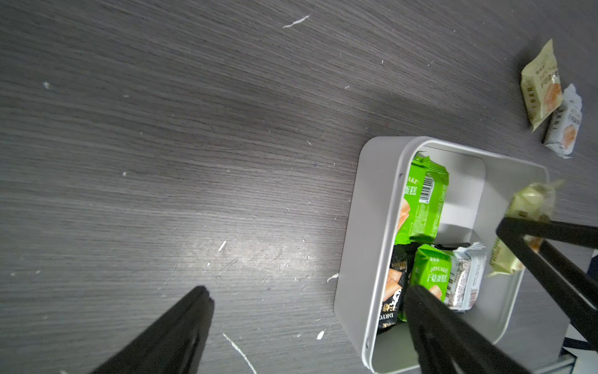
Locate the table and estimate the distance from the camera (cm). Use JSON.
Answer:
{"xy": [162, 129], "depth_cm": 14.1}

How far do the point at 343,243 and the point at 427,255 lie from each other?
8.3cm

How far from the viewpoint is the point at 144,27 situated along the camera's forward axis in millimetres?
130

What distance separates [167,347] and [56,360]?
14.6 centimetres

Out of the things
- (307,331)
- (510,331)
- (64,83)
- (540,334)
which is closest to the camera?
(64,83)

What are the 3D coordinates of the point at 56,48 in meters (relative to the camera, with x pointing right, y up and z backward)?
(-0.139, 0.071, -0.118)

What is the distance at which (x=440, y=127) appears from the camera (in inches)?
8.87

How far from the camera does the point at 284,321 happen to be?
0.648ft

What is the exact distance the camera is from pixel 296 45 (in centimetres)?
16.2

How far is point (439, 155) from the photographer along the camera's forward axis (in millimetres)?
225

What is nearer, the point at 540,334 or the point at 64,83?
the point at 64,83

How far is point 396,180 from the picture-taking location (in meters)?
0.148

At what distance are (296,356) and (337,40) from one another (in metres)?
0.277

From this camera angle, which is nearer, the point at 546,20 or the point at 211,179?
the point at 211,179

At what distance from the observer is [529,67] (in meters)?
0.238

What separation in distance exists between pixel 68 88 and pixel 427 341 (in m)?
0.215

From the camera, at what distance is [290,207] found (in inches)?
7.14

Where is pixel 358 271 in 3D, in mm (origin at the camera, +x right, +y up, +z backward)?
(49, -72, -178)
